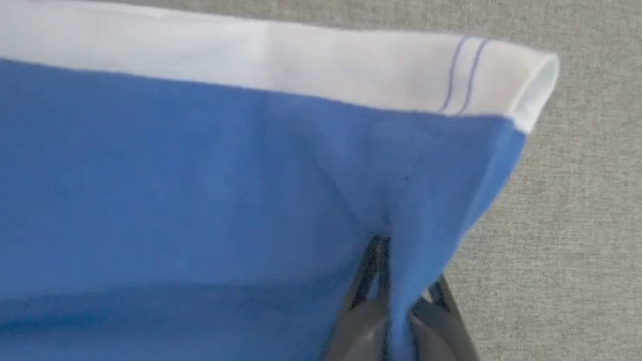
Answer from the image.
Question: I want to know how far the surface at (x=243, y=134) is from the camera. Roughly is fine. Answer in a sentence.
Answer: The depth is 11 cm.

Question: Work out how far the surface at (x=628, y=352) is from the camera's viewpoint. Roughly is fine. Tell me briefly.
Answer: 13 cm from the camera.

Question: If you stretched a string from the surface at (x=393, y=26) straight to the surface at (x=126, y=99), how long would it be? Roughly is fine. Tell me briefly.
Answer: Close to 8 cm.

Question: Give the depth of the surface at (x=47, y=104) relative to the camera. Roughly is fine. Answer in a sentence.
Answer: That's 11 cm.

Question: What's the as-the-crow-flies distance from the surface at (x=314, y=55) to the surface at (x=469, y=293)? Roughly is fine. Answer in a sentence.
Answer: That's roughly 8 cm.

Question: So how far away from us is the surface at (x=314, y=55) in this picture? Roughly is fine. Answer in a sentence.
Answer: Its depth is about 12 cm.

